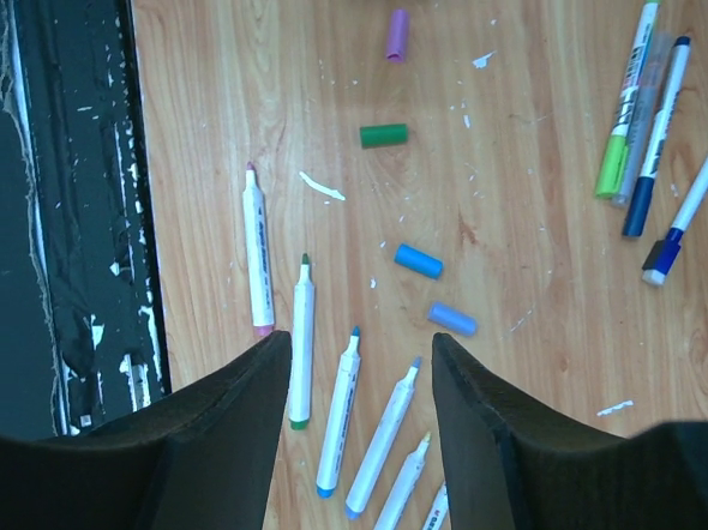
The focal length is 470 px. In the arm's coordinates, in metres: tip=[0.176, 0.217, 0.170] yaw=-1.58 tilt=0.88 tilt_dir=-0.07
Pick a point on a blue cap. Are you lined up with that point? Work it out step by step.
Blue cap: pixel (409, 257)
Spot straight below the gripper: (349, 318)
Gap right in the image ≈ 0.039 m
Gap up in the image ≈ 0.039 m
Image right, in the arm's axes = (cos(yaw), sin(yaw)) = (cos(-1.58), sin(-1.58)) = (-0.009, -1.000)
Image up, in the arm's axes = (-sin(yaw), cos(yaw)) = (1.000, -0.009)
Move = gap right × image right + gap up × image up = 0.039 × (-0.009, -1.000) + 0.039 × (1.000, -0.009) = (0.039, -0.039) m
Goal = tip + move = (0.176, 0.217) + (0.039, -0.039) = (0.215, 0.178) m
Length of the move = √(0.039² + (-0.039)²) = 0.055 m
Lined up (within 0.02 m)? 0.055 ≥ 0.02, so no
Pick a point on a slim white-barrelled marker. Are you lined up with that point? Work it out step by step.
Slim white-barrelled marker: pixel (300, 392)
Spot straight below the gripper: (349, 318)
Gap right in the image ≈ -0.031 m
Gap up in the image ≈ -0.047 m
Image right, in the arm's axes = (cos(yaw), sin(yaw)) = (cos(-1.58), sin(-1.58)) = (-0.009, -1.000)
Image up, in the arm's axes = (-sin(yaw), cos(yaw)) = (1.000, -0.009)
Move = gap right × image right + gap up × image up = -0.031 × (-0.009, -1.000) + (-0.047) × (1.000, -0.009) = (-0.047, 0.031) m
Goal = tip + move = (0.176, 0.217) + (-0.047, 0.031) = (0.129, 0.248) m
Length of the move = √((-0.047)² + 0.031²) = 0.056 m
Lined up (within 0.02 m)? 0.056 ≥ 0.02, so no
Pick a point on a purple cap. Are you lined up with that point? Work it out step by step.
Purple cap: pixel (401, 20)
Spot straight below the gripper: (349, 318)
Gap right in the image ≈ 0.032 m
Gap up in the image ≈ 0.193 m
Image right, in the arm's axes = (cos(yaw), sin(yaw)) = (cos(-1.58), sin(-1.58)) = (-0.009, -1.000)
Image up, in the arm's axes = (-sin(yaw), cos(yaw)) = (1.000, -0.009)
Move = gap right × image right + gap up × image up = 0.032 × (-0.009, -1.000) + 0.193 × (1.000, -0.009) = (0.193, -0.034) m
Goal = tip + move = (0.176, 0.217) + (0.193, -0.034) = (0.369, 0.183) m
Length of the move = √(0.193² + (-0.034)²) = 0.196 m
Lined up (within 0.02 m)? 0.196 ≥ 0.02, so no
